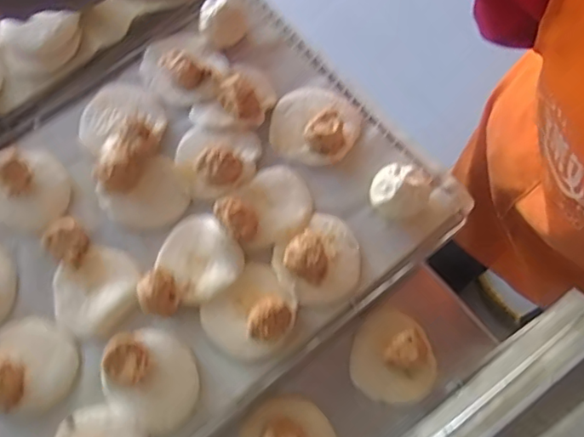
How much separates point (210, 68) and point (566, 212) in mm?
400

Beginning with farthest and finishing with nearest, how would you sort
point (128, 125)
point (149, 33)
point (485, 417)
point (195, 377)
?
1. point (149, 33)
2. point (128, 125)
3. point (195, 377)
4. point (485, 417)

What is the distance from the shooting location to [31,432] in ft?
1.72

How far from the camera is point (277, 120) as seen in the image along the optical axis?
0.62 meters

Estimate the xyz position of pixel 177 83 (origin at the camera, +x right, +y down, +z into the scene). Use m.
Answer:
(-0.126, -0.148, 0.613)

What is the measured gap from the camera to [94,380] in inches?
21.17

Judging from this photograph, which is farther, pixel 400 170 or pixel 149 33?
pixel 149 33

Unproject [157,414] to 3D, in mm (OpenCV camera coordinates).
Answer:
(-125, 182, 518)

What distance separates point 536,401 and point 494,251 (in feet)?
0.96

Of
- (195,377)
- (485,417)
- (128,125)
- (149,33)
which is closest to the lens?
(485,417)

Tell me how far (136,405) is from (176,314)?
0.296ft

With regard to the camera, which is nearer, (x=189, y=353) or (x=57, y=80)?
(x=189, y=353)

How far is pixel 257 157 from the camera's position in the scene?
0.60 meters

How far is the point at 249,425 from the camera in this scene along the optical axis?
546 mm

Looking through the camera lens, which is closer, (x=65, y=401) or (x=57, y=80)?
(x=65, y=401)

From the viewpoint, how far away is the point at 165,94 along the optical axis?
634 mm

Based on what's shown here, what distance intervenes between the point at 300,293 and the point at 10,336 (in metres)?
0.29

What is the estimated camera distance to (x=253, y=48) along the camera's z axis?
650 mm

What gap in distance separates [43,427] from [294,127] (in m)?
0.39

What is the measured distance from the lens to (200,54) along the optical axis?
2.092 ft

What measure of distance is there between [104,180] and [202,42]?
0.20m

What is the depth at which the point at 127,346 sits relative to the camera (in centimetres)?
51.6

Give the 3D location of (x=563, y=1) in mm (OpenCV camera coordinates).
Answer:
(143, -114, 294)
